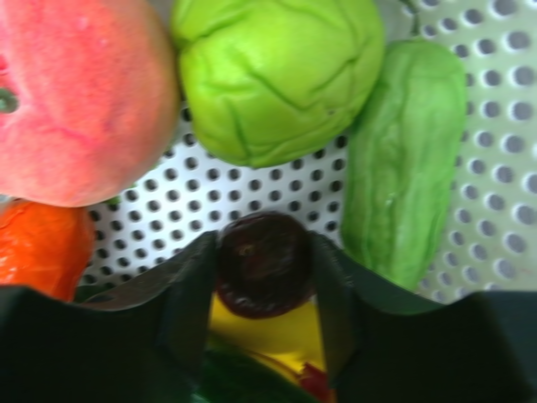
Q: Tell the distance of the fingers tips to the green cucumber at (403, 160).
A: 6.8 centimeters
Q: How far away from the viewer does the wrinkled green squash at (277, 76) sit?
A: 8.6 centimeters
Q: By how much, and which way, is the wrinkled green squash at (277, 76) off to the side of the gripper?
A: right by 0.5 centimeters
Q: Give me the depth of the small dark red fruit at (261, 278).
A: 14.2 centimeters
